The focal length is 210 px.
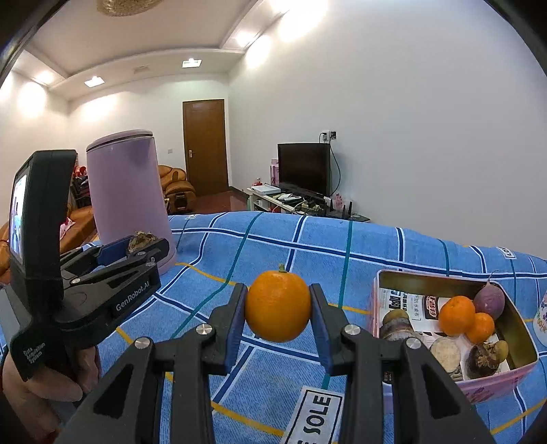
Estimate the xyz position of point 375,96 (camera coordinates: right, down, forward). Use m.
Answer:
(0.711, -0.994, 1.129)

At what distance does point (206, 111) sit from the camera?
3.64 metres

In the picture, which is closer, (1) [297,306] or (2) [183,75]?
(1) [297,306]

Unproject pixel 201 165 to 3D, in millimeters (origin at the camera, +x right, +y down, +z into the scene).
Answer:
(-1551, -1463, 4008)

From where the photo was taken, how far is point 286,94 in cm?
201.3

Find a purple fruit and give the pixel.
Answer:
(489, 299)

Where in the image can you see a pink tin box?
(495, 383)

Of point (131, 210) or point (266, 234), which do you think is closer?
point (131, 210)

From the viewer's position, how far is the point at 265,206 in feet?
7.45

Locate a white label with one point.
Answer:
(314, 416)

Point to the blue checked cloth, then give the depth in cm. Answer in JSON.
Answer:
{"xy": [273, 239], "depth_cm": 31.8}

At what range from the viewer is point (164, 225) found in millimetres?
313

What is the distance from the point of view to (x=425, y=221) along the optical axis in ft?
3.52

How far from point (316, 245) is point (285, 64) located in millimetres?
2563

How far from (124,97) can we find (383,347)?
192.52 inches

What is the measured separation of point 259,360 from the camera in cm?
17.1

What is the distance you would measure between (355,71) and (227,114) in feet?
11.17

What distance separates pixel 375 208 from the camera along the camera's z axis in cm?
142.2

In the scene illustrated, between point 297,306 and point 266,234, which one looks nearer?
point 297,306

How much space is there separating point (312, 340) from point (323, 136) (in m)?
1.81

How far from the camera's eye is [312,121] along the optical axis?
1.79 metres
